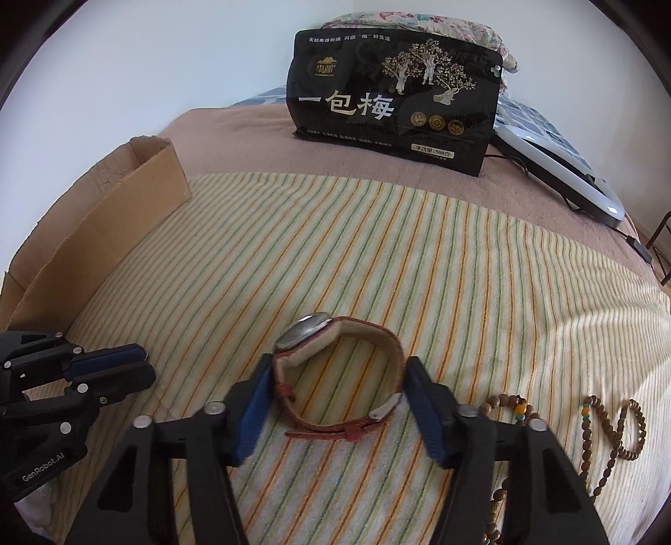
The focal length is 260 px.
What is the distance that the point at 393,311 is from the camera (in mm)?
139

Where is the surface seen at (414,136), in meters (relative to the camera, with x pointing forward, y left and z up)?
(0.227, -0.081, 0.162)

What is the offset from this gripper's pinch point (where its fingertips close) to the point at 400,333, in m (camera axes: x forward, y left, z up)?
(0.002, -0.032, 0.014)

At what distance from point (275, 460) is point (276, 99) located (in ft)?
2.295

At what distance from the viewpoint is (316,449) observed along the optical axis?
0.100 metres

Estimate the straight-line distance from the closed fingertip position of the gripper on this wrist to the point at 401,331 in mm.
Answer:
36

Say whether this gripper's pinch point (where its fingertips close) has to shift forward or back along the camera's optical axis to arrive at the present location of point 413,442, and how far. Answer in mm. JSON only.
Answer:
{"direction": "back", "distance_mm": 30}

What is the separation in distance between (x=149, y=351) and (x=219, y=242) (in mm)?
94

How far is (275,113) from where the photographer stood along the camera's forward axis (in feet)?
1.203

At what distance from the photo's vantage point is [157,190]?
0.176 m

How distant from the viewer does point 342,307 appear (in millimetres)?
142

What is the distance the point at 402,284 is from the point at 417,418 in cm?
8.0

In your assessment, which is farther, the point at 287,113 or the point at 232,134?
the point at 287,113

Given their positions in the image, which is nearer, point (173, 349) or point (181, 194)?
point (173, 349)

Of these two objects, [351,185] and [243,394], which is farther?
[351,185]

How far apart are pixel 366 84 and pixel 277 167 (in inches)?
5.32

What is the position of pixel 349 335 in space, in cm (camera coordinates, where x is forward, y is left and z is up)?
(13.0, -0.6, -2.3)

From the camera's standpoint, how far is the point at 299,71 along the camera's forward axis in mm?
220

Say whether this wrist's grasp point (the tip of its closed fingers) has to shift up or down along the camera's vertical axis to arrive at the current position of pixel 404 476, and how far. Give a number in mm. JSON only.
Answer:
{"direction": "down", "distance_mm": 46}

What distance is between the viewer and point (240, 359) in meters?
0.125

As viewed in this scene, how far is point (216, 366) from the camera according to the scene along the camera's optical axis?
123mm

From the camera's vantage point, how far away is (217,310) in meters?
0.143

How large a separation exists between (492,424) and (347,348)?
0.261 ft

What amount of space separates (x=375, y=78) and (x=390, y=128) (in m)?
0.061

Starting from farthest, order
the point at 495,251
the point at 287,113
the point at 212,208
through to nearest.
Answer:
1. the point at 287,113
2. the point at 212,208
3. the point at 495,251

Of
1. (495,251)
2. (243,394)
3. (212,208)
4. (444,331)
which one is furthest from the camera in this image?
(212,208)

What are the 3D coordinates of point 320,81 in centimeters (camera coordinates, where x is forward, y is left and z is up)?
(22.2, 2.0, 23.9)
